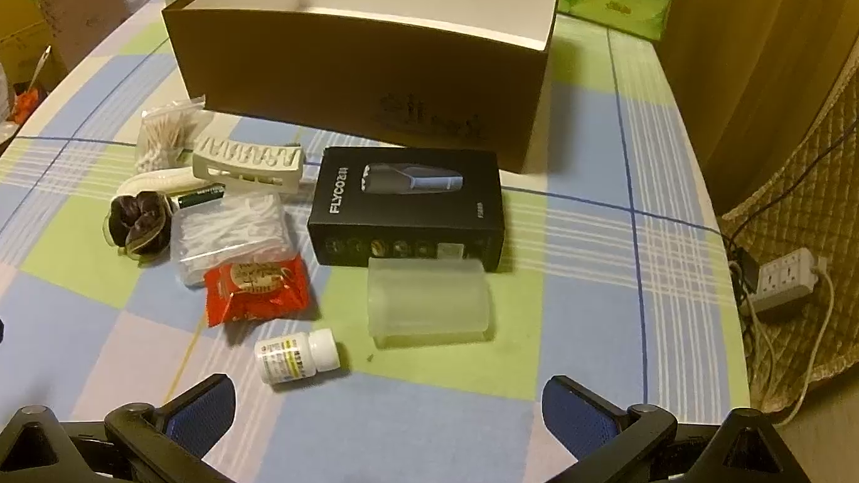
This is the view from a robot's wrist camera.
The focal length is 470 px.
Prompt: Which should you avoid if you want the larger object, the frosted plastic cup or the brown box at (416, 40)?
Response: the frosted plastic cup

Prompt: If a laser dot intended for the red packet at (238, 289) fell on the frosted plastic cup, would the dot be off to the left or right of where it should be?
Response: right

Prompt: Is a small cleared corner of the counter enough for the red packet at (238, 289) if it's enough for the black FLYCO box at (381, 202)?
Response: yes

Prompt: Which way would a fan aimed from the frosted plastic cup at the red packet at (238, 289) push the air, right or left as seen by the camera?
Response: left

